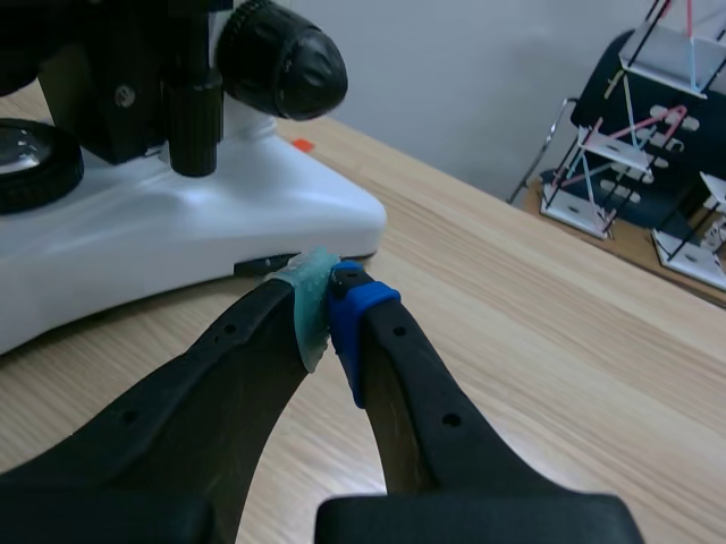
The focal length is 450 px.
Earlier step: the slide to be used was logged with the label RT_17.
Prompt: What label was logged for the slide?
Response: The slide was logged with the label RT_17.

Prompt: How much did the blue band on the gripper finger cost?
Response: The photo doesn't show what the blue band cost, so I can't tell.

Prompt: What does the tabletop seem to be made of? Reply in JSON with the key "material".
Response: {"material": "wood or wood-look laminate"}

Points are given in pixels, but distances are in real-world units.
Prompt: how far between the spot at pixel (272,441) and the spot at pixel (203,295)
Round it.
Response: ~10 cm

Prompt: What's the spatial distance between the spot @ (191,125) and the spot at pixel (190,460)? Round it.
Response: ~16 cm

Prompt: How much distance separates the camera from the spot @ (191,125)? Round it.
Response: ~20 cm

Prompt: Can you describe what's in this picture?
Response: Two dark gripper fingers, one with a teal tip covering and one with a blue band, are in front of a white-based device with black knobs on a light wood-grain surface, with a dark chair and some white plates joined by thin rods in the background.

